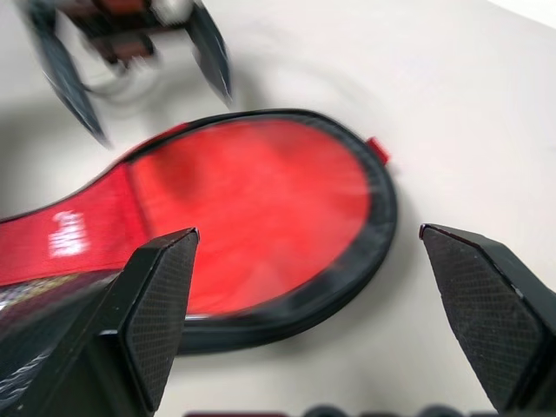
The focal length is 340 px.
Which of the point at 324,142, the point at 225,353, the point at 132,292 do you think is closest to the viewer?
the point at 132,292

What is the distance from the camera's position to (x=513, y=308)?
6.4cm

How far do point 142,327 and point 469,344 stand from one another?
72 millimetres

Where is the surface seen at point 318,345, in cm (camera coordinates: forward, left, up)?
(18.4, -2.4, -7.4)

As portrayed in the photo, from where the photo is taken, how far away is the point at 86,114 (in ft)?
0.642

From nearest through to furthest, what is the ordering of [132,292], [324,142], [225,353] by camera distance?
1. [132,292]
2. [225,353]
3. [324,142]

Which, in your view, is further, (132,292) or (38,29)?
(38,29)

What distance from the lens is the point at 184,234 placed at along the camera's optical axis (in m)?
0.095

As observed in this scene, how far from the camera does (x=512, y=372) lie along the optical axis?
0.065 metres

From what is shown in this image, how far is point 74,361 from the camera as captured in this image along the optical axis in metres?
0.053

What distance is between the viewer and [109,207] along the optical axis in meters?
0.220

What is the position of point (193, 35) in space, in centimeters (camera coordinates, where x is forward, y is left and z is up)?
(23.1, 5.4, 11.7)

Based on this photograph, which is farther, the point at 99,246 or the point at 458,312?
the point at 99,246

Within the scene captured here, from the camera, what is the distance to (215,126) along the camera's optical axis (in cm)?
26.1

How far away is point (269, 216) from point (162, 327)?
0.145 meters

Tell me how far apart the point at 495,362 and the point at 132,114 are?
317 mm

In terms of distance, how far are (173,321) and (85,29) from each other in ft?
0.684

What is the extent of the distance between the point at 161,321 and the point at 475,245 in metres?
0.072

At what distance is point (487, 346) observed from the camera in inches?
2.85

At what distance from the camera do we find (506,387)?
66 mm

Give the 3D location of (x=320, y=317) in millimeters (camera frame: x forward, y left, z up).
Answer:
(182, -25, -58)

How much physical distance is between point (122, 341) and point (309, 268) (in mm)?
143

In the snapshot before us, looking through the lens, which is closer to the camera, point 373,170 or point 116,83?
point 373,170
